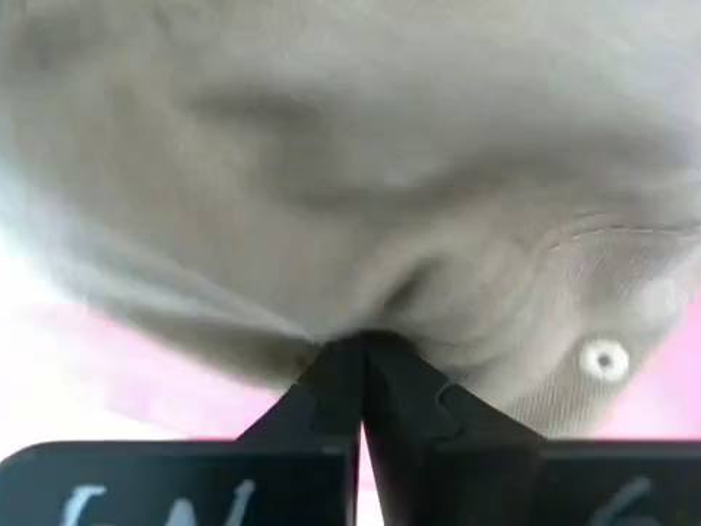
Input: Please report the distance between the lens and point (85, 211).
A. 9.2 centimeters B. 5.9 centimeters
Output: A.
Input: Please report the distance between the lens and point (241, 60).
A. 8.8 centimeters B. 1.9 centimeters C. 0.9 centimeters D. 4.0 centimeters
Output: A.
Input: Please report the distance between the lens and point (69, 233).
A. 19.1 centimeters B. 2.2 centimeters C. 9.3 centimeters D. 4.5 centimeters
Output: C.
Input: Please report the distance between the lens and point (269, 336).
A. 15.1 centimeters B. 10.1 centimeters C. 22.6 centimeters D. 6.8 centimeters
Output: B.
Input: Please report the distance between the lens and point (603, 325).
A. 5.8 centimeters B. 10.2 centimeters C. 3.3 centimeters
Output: B.
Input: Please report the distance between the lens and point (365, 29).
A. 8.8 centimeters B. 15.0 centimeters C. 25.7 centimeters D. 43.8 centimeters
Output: A.
